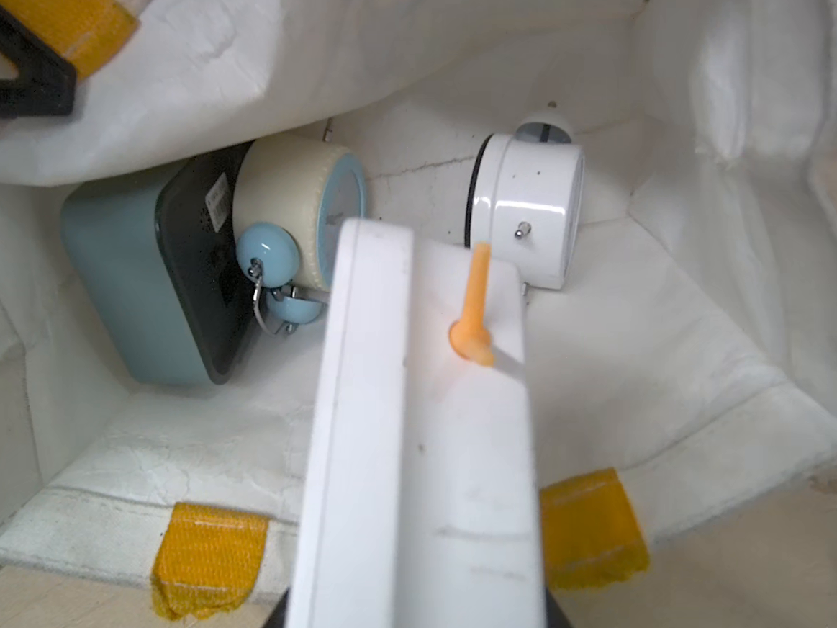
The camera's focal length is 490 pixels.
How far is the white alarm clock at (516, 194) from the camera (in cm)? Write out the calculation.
Actual span ≈ 5.6 cm
Endpoints: (470, 187), (579, 205)
Span in pixels = √((579 - 470)² + (205 - 187)²) = 110 px
Depth = focal length × actual span / span in pixels = 490 × 5.6 / 110 = 24.9 cm
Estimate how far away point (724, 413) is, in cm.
16.0
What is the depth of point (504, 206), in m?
0.249
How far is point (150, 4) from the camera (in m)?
0.168
